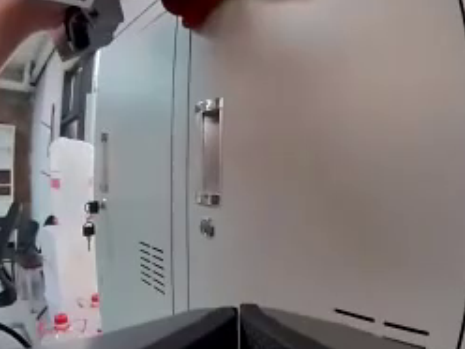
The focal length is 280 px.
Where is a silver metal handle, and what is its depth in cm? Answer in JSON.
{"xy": [207, 109], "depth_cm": 28.4}
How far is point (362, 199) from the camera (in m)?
0.175
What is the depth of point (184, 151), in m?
0.310
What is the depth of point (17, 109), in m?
3.534
